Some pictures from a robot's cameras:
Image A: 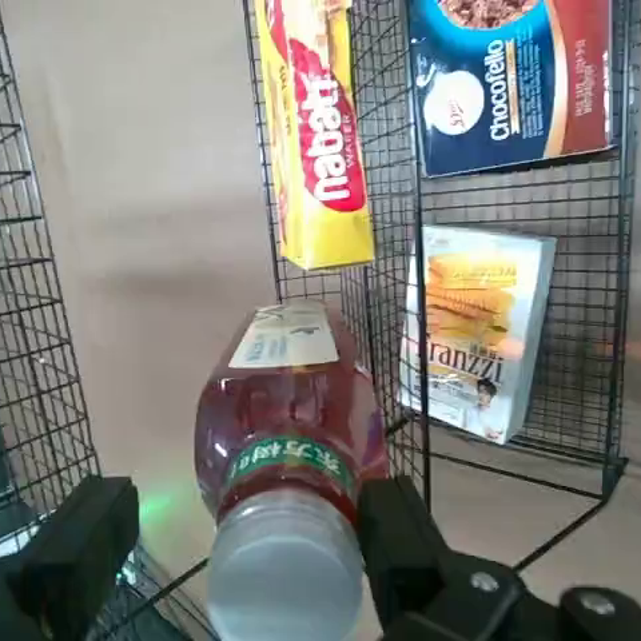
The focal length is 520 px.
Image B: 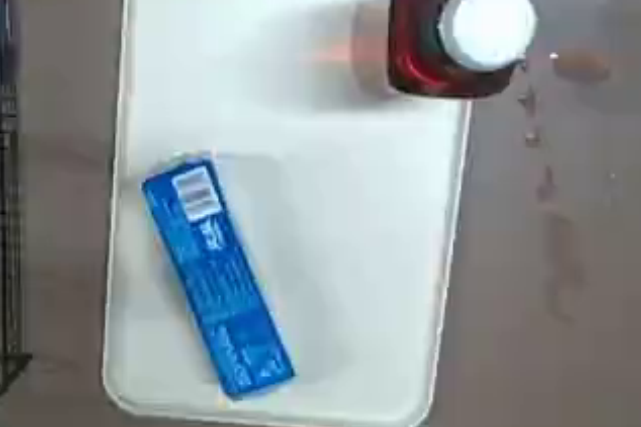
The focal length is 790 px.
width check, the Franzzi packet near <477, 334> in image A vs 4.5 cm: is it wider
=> yes
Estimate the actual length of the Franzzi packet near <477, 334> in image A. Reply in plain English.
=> 15.6 cm, roughly.
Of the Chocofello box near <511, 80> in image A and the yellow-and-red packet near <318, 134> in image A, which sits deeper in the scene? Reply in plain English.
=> Looks like the Chocofello box.
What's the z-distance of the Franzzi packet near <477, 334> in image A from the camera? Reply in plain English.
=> 38.8 cm or so.
